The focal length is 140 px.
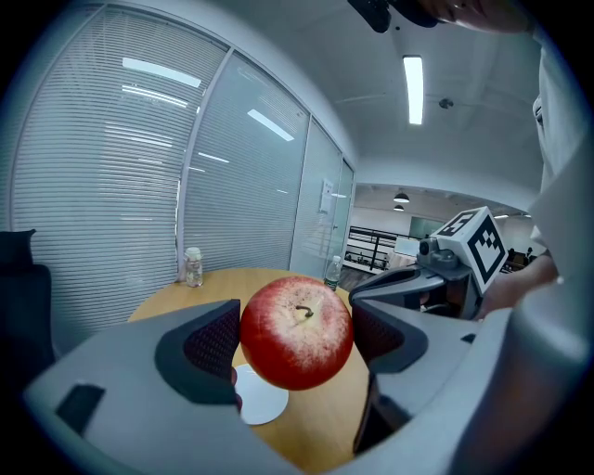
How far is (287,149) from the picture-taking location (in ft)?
3.979

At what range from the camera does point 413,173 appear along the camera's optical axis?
8.394 ft

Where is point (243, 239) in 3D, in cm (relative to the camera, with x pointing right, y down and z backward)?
(-40.9, 2.9, -103.1)

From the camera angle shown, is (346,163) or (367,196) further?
(367,196)

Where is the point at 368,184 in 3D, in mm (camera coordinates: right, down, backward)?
(1775, -1303, -3165)

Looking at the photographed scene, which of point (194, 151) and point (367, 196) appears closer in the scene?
point (194, 151)

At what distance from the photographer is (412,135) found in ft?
7.820

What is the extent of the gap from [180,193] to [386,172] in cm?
384.7

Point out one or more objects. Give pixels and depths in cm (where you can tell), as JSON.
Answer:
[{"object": "red apple", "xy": [298, 331], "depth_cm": 5.9}, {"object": "small white plate", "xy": [260, 398]}]

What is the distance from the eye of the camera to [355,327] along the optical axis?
72mm

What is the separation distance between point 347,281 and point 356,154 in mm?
3052

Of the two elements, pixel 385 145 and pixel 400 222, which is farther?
pixel 400 222

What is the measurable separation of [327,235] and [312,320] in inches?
90.73

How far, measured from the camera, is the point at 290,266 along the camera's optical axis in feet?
5.157

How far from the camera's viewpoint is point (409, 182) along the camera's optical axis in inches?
103.34

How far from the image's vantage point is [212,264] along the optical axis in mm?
851

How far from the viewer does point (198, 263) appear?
0.555 meters

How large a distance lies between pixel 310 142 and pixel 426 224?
5.575 m
